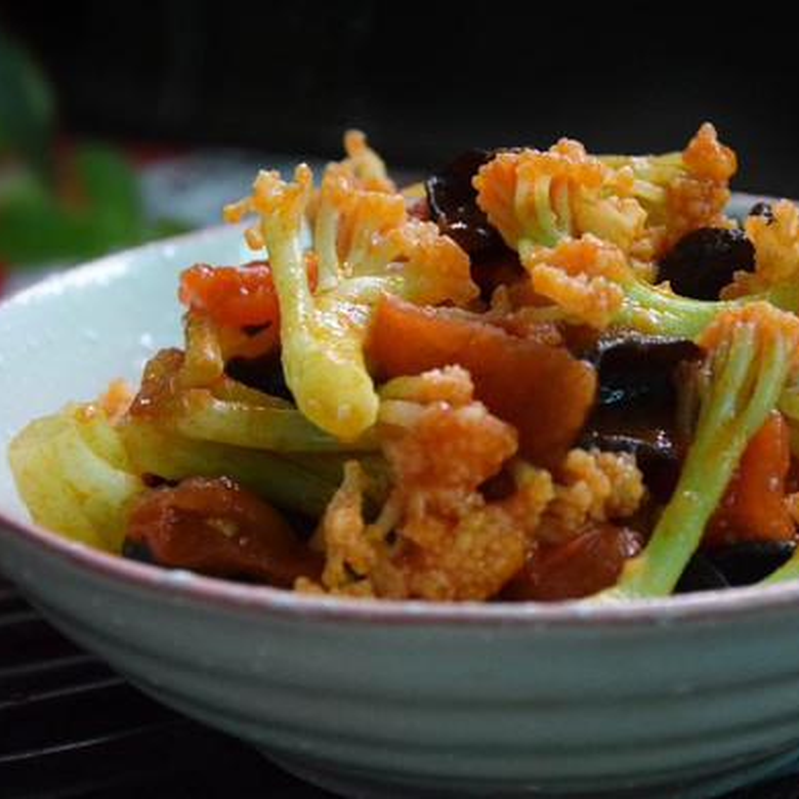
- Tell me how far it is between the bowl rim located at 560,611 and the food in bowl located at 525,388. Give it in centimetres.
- 5 cm or so.
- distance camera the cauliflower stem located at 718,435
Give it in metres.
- That's 0.31 m.
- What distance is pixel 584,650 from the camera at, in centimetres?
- It's about 27 cm away.
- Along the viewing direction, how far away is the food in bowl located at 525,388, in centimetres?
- I'd say 30 cm.
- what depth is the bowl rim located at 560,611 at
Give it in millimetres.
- 269 mm.
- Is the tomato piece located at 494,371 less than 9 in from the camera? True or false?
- False.
